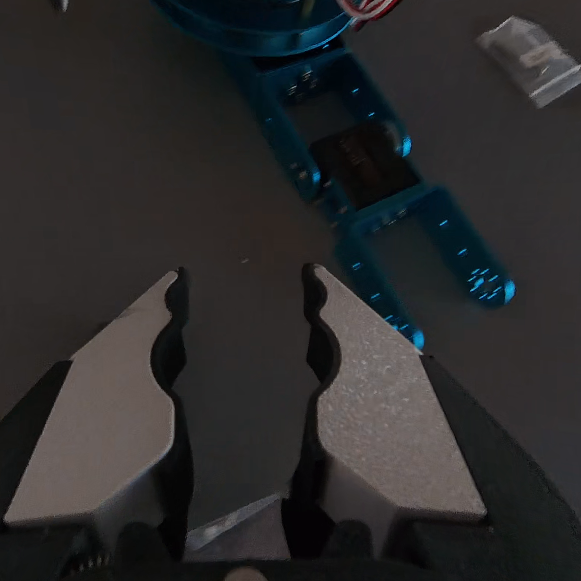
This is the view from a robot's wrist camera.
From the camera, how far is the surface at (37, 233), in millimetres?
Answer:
185 millimetres.
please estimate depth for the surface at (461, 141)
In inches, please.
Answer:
10.1 inches.
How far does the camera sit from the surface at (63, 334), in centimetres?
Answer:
17.3 centimetres.
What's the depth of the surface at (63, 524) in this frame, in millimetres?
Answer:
58 millimetres.
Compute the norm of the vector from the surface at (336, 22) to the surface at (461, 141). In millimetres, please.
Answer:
99 millimetres.
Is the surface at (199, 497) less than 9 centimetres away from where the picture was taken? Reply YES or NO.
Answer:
NO.
